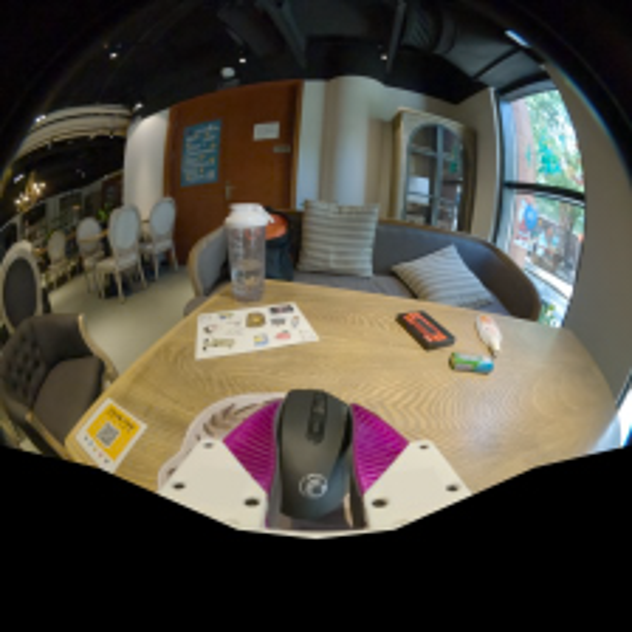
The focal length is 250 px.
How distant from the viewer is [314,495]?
0.324ft

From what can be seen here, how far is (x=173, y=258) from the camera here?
2891 mm

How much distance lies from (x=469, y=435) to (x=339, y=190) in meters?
2.60

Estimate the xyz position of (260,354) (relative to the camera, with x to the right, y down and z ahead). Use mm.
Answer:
(-93, 65, 404)

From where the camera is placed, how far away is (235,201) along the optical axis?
2741 millimetres

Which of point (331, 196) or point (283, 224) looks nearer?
point (283, 224)

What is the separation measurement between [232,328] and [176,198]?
3.29m

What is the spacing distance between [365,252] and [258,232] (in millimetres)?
964

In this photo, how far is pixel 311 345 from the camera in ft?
1.41

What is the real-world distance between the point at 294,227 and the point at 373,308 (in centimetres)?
104.8

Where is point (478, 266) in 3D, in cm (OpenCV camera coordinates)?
(105.5, -31.6, 133.7)

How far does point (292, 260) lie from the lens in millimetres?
1385

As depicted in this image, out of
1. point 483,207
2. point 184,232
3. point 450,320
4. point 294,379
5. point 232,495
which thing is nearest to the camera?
point 232,495

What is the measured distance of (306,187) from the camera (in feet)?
8.37

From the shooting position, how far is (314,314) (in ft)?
1.74

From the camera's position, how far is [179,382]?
1.061 feet

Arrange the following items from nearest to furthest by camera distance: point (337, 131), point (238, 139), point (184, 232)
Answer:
point (337, 131) < point (238, 139) < point (184, 232)

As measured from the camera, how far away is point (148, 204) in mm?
2698

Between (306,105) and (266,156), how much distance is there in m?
0.80

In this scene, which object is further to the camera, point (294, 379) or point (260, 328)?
point (260, 328)

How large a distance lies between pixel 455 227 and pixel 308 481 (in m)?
2.84

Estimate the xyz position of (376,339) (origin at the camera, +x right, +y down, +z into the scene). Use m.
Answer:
(0.114, 0.047, 0.456)

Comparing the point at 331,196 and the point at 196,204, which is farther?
the point at 196,204
